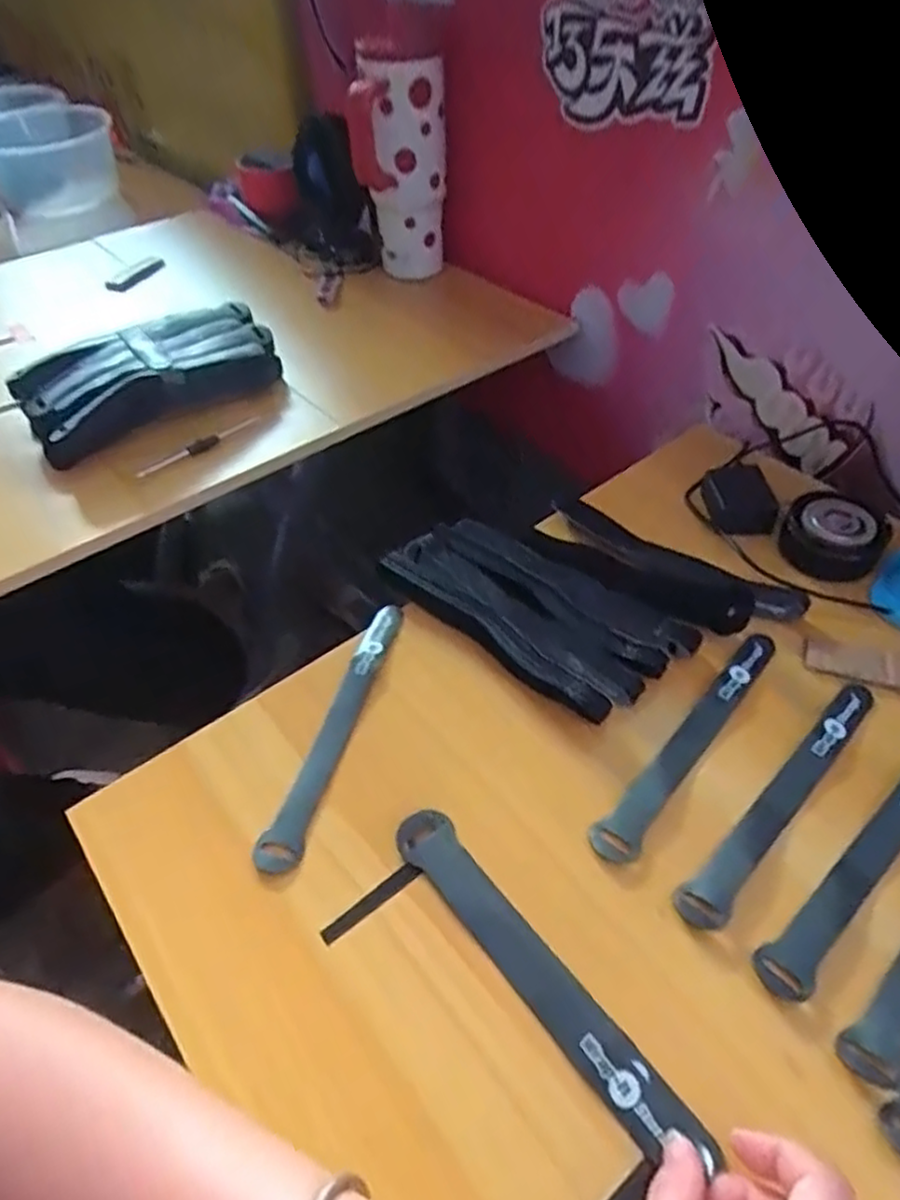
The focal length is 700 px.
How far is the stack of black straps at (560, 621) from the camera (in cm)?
48.8
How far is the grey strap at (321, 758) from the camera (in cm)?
43.7
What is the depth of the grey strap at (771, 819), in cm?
40.8
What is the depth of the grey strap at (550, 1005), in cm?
34.2
